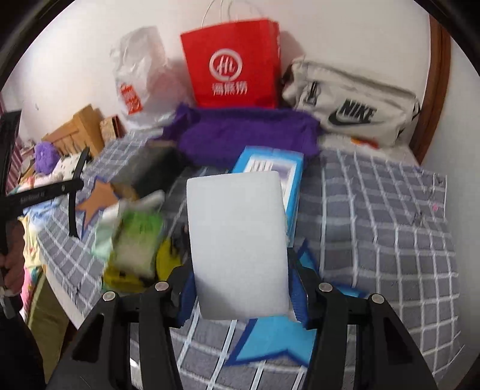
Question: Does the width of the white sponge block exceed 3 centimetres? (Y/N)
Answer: Y

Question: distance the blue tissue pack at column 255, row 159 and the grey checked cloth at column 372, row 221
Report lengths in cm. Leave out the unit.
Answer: 19.5

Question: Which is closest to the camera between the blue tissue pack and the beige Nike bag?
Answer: blue tissue pack

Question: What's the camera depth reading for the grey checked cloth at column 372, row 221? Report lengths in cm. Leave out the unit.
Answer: 22.3

